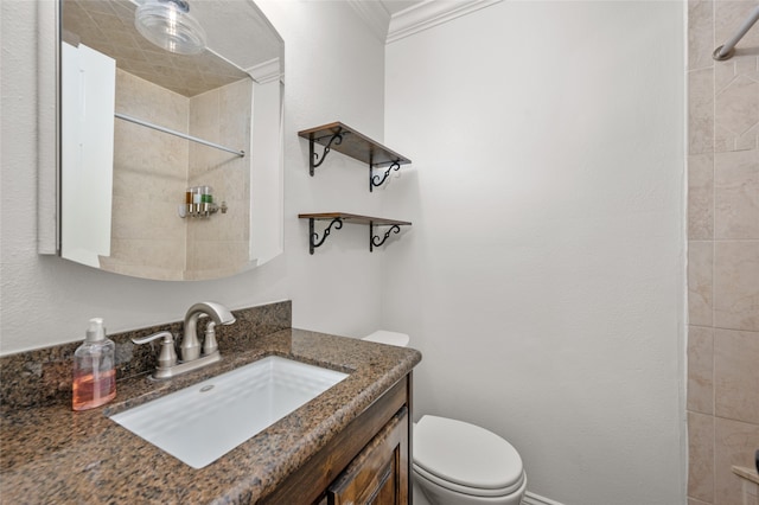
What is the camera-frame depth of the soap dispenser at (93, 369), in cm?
59.6
